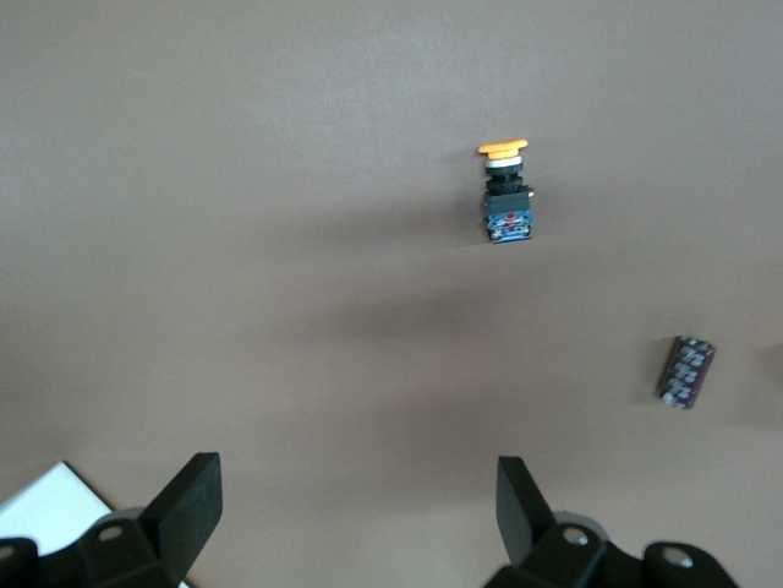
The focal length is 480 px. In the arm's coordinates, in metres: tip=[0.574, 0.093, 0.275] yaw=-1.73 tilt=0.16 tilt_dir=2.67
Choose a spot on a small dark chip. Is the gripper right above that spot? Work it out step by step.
Small dark chip: at (685, 373)
Where the gripper would land: (394, 281)
Error right in the image ≈ 0.263 m
Error up in the image ≈ -0.079 m
Image right, in the arm's axes = (cos(yaw), sin(yaw)) = (cos(-1.73), sin(-1.73)) = (-0.159, -0.987)
Image up, in the arm's axes = (-sin(yaw), cos(yaw)) = (0.987, -0.159)
Move = error right * image right + error up * image up = 0.263 * (-0.159, -0.987) + (-0.079) * (0.987, -0.159) = (-0.120, -0.247) m
Target = tip + move = (0.574, 0.093) + (-0.120, -0.247) = (0.454, -0.154) m
Distance to move = sqrt((-0.120)^2 + (-0.247)^2) = 0.275 m
Lined up (within 0.02 m)? 0.275 >= 0.02, so no
